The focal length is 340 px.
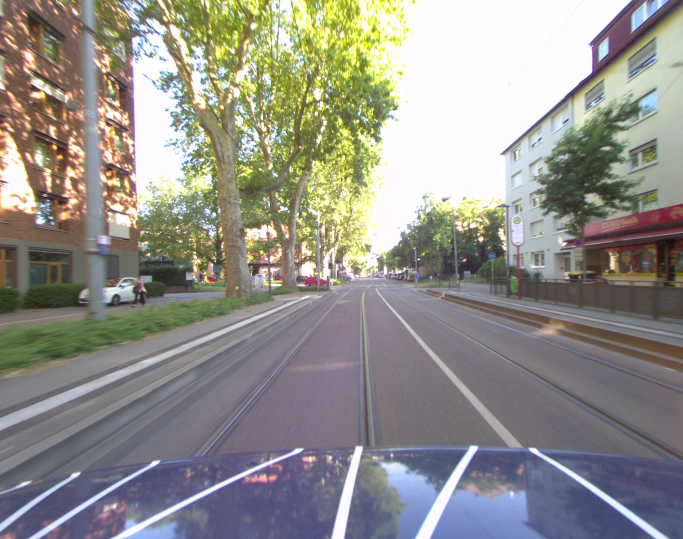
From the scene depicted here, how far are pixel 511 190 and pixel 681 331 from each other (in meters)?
32.3

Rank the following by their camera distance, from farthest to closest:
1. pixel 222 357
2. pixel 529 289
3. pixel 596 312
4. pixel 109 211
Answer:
1. pixel 109 211
2. pixel 529 289
3. pixel 596 312
4. pixel 222 357

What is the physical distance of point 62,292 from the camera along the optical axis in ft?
56.3

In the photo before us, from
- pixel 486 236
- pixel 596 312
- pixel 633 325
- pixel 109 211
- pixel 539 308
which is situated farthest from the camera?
pixel 486 236

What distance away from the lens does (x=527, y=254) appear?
32.3 metres

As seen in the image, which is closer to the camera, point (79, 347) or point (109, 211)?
point (79, 347)

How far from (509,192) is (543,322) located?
105 feet

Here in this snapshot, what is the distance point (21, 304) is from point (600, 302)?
22.2m

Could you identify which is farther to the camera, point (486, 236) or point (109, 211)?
point (486, 236)

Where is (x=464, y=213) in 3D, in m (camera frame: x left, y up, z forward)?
(-21.10, 9.52, 56.54)

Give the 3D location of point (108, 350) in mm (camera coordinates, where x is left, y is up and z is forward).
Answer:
(4296, -1512, 6485)

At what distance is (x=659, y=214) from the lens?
1685 centimetres

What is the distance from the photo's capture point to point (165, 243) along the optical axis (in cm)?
6573

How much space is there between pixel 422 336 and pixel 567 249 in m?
21.2

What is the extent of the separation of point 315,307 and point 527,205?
26552mm

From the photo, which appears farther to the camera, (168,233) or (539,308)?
(168,233)

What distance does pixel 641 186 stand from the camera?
18964 millimetres

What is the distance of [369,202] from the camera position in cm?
5006

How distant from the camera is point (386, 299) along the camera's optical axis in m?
20.9

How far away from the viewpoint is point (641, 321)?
28.2 ft

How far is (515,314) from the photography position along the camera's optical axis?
405 inches

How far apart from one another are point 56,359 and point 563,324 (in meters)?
10.3

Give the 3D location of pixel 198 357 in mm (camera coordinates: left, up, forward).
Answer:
(2365, -1481, 5749)
